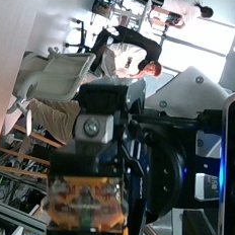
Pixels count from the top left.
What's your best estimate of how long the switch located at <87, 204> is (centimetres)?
I'd put the switch located at <87, 204> at 4.2 centimetres.
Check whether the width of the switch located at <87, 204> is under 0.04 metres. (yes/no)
Yes
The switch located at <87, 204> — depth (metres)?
0.222 metres or so.
